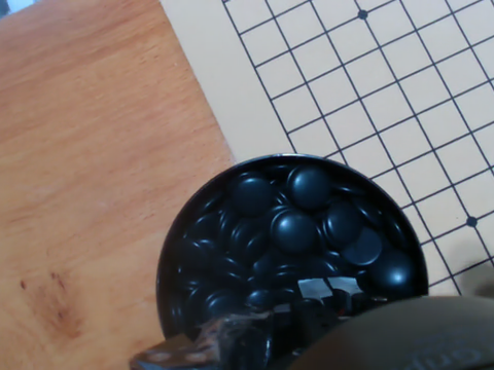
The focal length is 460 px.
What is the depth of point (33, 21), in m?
0.29
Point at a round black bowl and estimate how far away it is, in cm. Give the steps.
Location: (290, 220)
Edge pixels: (160, 256), (404, 216)
Apparent size = sqrt((404 - 160)^2 + (256 - 216)^2) = 247 px
True size: about 12.0 cm
Distance from the camera = focal length * true size / apparent size = 460 * 12.0 / 247 = 22.3 cm
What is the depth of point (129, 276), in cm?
27.6
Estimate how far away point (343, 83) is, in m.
0.28
